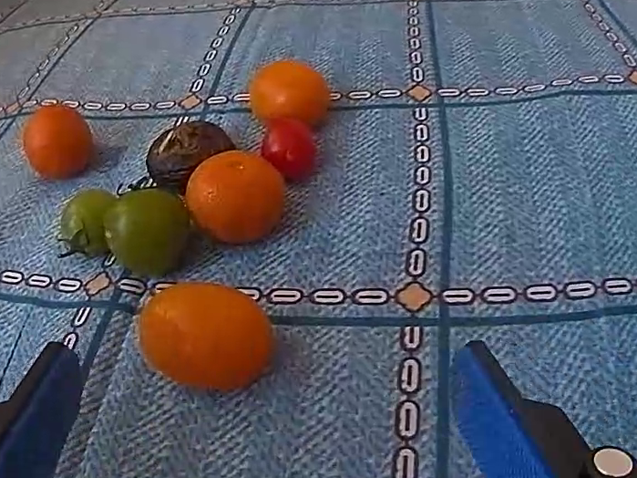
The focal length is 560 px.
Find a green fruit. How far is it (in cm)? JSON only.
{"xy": [148, 224], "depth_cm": 21.2}
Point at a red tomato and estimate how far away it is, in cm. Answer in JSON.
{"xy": [290, 146], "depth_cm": 24.3}
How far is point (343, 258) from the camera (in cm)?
21.6
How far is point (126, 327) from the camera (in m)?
0.209
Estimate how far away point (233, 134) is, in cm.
28.8
